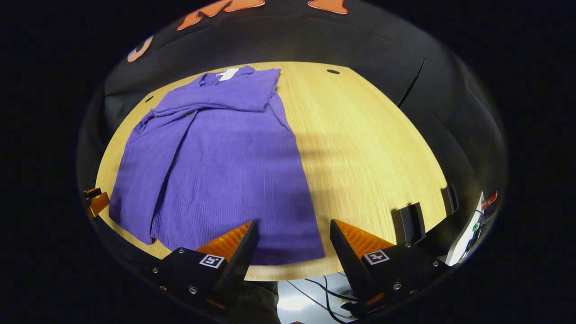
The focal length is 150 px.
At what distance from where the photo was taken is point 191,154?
7.26 inches

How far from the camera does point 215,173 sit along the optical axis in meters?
0.175

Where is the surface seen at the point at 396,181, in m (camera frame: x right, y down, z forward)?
(0.190, 0.030, 0.202)

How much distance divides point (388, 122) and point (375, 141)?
0.122 metres

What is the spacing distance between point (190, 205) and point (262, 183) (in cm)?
10.4

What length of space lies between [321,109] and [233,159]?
0.214 meters

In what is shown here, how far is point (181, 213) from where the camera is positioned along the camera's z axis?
0.139 meters

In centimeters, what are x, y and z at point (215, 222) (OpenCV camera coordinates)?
(-8.6, 7.6, 14.2)

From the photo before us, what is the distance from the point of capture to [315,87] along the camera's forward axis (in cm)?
34.1

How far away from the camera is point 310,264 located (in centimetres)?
13.3

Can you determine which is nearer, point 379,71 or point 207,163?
point 207,163

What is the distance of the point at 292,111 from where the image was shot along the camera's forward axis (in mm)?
270

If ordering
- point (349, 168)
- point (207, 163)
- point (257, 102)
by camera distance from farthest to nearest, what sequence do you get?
point (257, 102)
point (349, 168)
point (207, 163)

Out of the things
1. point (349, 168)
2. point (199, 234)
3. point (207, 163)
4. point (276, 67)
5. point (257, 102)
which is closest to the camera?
point (199, 234)

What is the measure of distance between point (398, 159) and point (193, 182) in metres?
0.356

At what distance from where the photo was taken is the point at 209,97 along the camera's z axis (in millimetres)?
236

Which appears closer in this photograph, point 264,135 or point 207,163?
point 207,163

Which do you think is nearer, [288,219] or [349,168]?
[288,219]

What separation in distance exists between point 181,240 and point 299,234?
15.2cm

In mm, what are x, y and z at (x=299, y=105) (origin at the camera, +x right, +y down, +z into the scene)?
(23, -149, 285)

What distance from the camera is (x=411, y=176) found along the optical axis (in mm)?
209

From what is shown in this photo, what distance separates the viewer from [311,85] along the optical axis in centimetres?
34.7

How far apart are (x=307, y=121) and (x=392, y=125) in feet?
0.757
